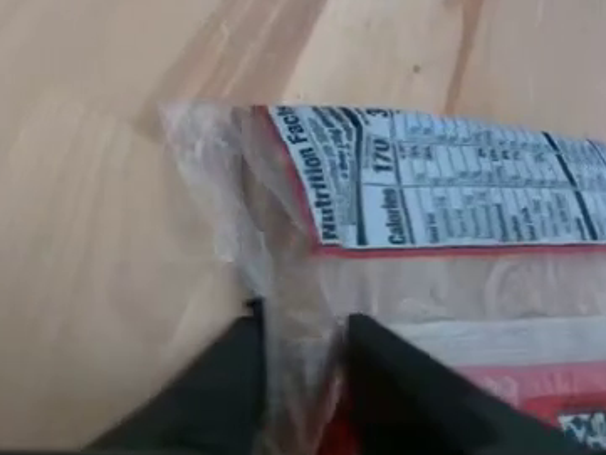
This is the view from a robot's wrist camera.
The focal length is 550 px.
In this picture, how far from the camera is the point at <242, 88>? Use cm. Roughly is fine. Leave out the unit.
12

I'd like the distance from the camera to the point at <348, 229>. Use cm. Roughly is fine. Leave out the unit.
11

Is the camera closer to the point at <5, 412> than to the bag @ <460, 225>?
yes

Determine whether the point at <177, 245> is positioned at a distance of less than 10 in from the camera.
yes

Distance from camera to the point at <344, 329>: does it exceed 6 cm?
yes

